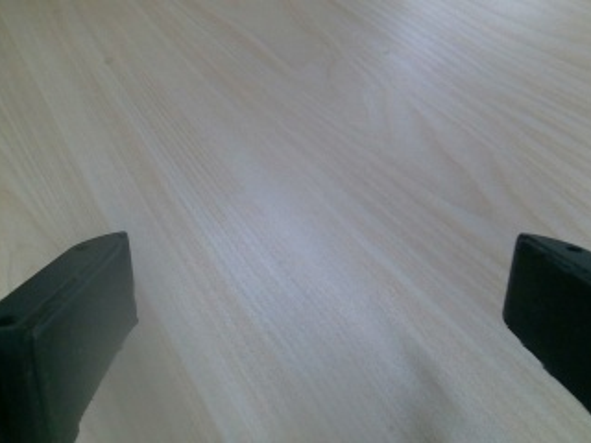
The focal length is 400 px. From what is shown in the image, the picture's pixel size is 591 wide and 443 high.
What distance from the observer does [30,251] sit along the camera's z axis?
163mm

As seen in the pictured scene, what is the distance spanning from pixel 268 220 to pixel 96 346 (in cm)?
10.9

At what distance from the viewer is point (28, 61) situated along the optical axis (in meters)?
0.233

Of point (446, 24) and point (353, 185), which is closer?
point (353, 185)

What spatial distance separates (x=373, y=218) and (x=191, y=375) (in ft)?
0.300

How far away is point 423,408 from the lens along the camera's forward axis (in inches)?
5.00

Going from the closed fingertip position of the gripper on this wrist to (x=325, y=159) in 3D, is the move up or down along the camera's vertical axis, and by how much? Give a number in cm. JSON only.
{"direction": "up", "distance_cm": 3.7}

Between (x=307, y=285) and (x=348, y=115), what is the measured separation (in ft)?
0.300

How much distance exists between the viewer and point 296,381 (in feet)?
0.436

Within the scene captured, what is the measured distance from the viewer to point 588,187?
6.68 inches

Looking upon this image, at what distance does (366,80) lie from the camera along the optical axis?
210 mm

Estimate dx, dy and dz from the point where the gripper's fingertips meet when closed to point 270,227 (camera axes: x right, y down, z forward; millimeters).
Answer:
(-15, -6, 52)

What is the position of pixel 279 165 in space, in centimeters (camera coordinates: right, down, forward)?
(-0.7, -2.6, 18.2)

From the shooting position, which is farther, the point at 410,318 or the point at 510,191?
the point at 510,191

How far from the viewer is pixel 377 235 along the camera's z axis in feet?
0.528

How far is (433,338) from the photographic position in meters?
0.139

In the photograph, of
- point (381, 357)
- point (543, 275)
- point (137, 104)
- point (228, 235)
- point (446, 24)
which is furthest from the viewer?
point (446, 24)

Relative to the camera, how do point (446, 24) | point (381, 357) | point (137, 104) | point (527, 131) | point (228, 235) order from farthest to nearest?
point (446, 24)
point (137, 104)
point (527, 131)
point (228, 235)
point (381, 357)

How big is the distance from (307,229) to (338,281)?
2.5 centimetres

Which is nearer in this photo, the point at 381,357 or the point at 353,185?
the point at 381,357

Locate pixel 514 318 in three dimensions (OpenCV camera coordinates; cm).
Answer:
(4.6, 2.1, 8.6)

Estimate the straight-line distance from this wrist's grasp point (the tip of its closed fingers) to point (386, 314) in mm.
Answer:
48

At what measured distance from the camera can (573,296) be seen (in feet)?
0.229

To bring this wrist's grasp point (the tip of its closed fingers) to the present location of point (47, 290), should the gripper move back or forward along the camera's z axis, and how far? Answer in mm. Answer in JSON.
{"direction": "back", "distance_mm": 58}

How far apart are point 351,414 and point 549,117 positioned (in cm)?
16.3

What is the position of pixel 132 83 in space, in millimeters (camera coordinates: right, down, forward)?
(-90, -76, 217)

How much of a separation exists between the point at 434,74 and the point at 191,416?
19.4 centimetres
